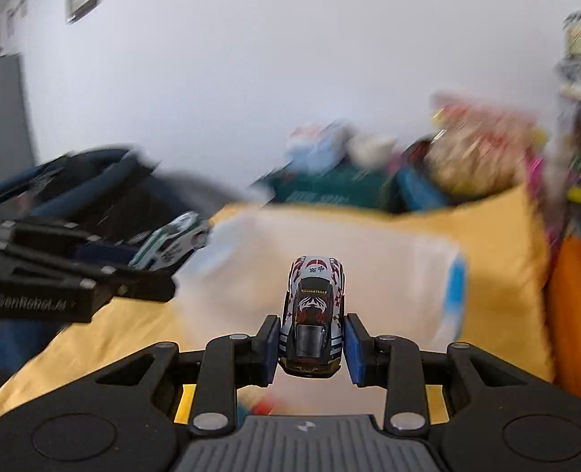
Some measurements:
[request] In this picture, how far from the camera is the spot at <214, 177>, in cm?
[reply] About 109.8 cm.
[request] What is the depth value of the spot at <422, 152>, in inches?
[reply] About 25.0 in.
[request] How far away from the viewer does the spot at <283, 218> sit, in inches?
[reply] About 16.2 in.
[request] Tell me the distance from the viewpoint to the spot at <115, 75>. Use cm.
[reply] About 112.2 cm.
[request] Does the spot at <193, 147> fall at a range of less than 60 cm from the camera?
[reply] No.
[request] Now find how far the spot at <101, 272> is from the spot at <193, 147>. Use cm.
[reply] About 101.1 cm.
